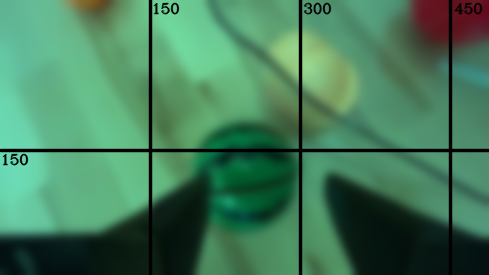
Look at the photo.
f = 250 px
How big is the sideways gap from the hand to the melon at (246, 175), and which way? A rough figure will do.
Left: 10 mm.
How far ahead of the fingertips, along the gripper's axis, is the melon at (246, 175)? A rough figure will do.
About 9 mm.
